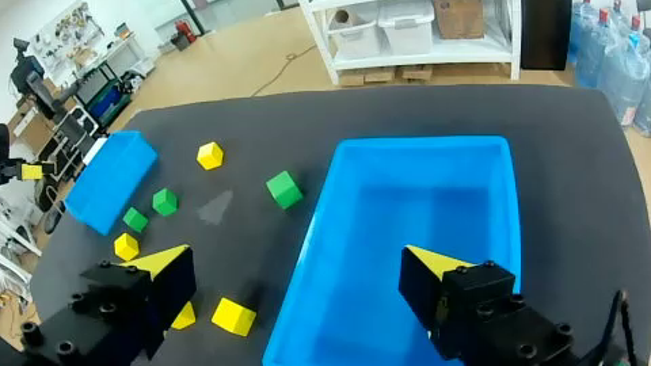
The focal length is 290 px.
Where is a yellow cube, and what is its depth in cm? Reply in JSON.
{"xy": [231, 316], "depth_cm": 24.7}
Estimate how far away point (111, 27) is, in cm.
380.3
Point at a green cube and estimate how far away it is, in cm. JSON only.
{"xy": [281, 186], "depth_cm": 34.4}
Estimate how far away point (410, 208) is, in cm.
28.4
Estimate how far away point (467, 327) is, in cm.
5.5
